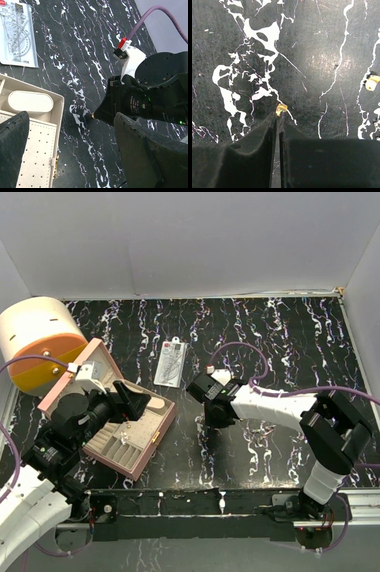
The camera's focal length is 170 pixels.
Say whether the pink jewelry box seen at column 59, row 113 is left of the gripper. Yes or no?
yes

How far forward must the end effector still travel before its fingertips draw even with the pink jewelry box seen at column 59, row 113? Reply in plain English.
The pink jewelry box seen at column 59, row 113 is 7.5 cm ahead.

